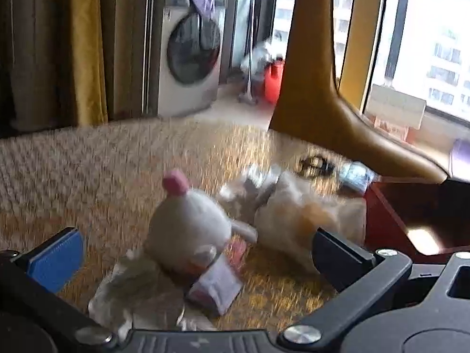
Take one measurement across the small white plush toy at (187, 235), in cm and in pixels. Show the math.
Actual size ≈ 9.3 cm
Endpoints: (163, 267), (215, 201)
Size in the image = √((215 - 163)² + (267 - 201)²) = 84 px
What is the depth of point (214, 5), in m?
2.086
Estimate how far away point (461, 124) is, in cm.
202.3
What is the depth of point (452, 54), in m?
1.974
